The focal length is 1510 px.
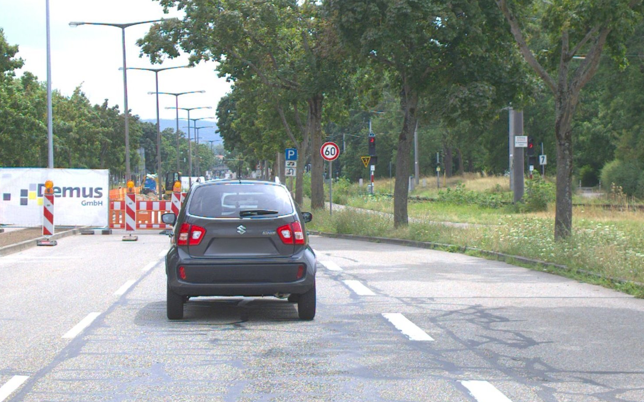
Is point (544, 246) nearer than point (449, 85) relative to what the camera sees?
Yes

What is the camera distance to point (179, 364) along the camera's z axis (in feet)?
41.4

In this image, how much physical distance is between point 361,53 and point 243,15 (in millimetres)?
7276

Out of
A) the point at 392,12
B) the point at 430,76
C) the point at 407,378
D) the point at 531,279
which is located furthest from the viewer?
the point at 430,76

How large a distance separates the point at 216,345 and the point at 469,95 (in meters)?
24.9

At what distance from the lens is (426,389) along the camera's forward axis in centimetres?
1116

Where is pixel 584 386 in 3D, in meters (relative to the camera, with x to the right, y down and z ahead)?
(2.00, 1.41, 11.54)

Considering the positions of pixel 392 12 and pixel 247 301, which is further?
pixel 392 12

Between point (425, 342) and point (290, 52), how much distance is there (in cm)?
5068

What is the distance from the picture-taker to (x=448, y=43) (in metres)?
43.1

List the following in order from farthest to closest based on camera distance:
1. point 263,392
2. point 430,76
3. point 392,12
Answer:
1. point 430,76
2. point 392,12
3. point 263,392

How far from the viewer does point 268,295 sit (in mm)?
15645

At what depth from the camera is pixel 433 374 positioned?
12.2m

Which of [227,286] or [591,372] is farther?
[227,286]

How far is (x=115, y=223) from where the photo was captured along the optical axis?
46.5 meters

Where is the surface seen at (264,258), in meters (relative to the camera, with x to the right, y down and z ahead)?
(-0.59, 0.59, 15.60)

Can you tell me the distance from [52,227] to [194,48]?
953 centimetres

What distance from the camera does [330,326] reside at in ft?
52.6

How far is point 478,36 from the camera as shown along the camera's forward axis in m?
39.2

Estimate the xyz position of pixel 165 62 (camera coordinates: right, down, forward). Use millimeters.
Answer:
(-5386, -4763, 51875)

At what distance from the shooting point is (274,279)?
15557mm

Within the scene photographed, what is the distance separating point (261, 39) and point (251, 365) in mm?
41547

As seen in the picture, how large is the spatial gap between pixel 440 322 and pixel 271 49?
3719 cm
